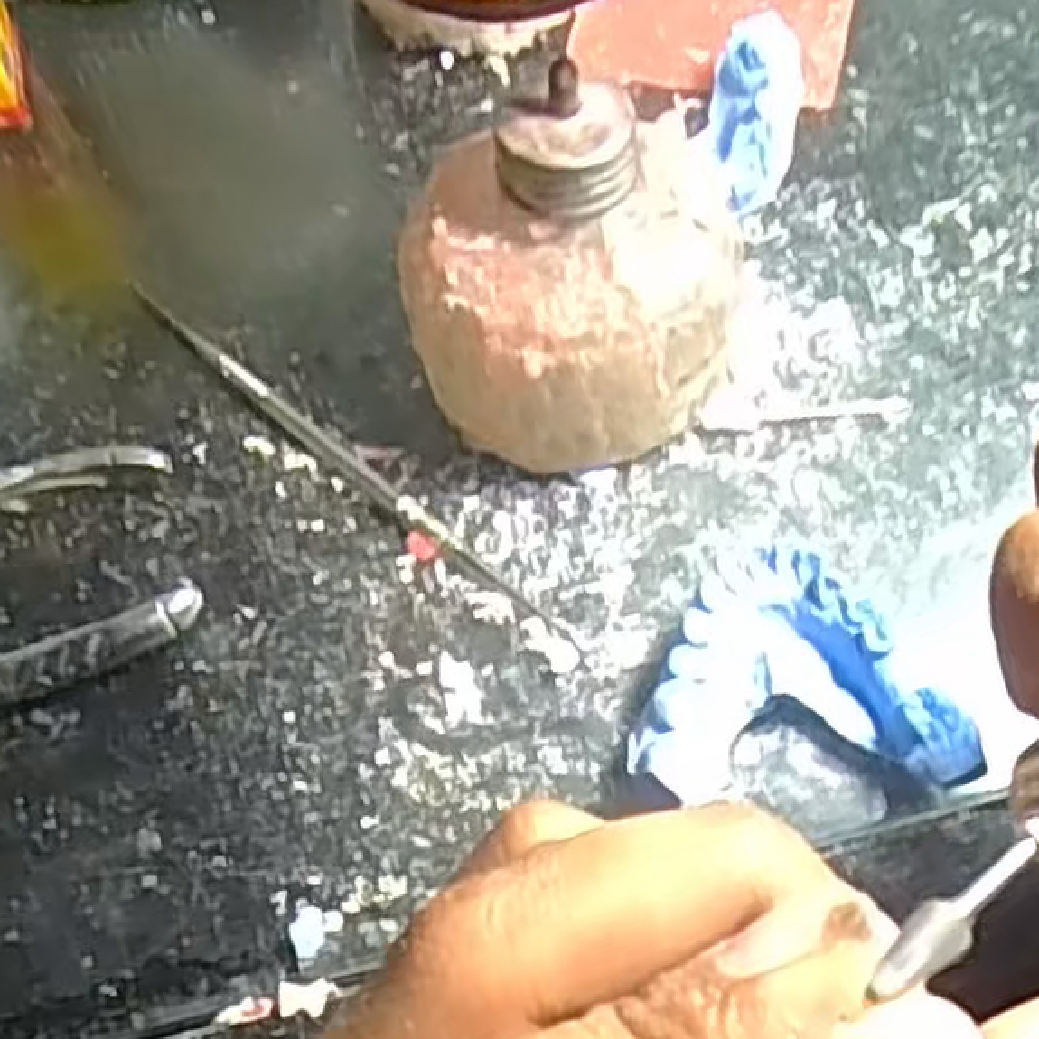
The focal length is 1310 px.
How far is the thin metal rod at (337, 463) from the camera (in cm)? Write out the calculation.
Edge pixels: (140, 299), (584, 657)
Physical size ≈ 13.5 cm
Size in pixels = √((584 − 140)² + (657 − 299)²) = 570 px
Distance = focal length × physical size ÷ size in pixels = 1310 × 13.5 ÷ 570 = 31.0 cm
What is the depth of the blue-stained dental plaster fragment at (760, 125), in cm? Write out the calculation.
Edge pixels: (773, 10), (738, 215)
Physical size ≈ 5.4 cm
Size in pixels = √((773 − 738)² + (215 − 10)²) = 208 px
Distance = focal length × physical size ÷ size in pixels = 1310 × 5.4 ÷ 208 = 34.0 cm
